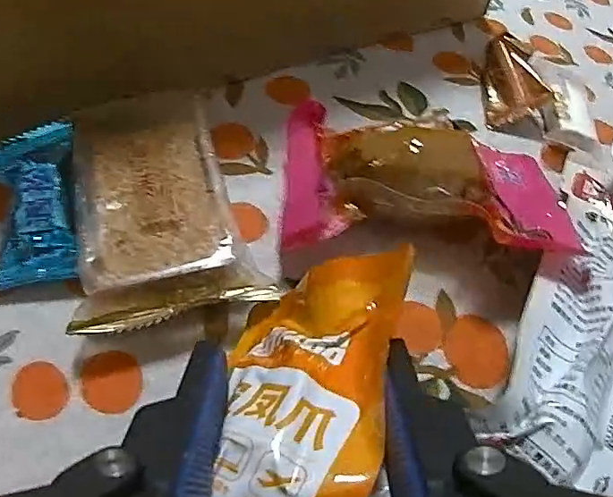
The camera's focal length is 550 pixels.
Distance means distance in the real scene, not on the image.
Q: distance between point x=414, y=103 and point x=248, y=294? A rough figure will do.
13 cm
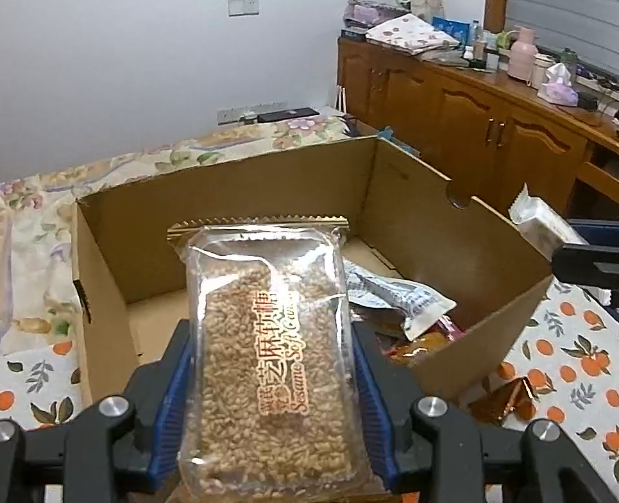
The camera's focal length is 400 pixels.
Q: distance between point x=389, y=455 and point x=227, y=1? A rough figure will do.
211 cm
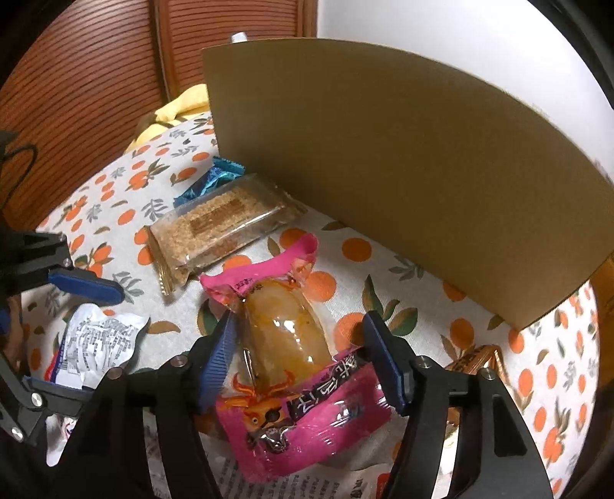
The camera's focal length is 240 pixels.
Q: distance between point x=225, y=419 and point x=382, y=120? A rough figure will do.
15 cm
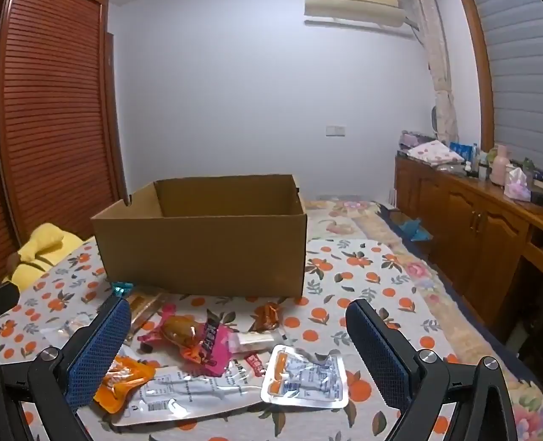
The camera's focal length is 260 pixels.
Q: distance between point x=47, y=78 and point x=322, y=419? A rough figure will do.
131 cm
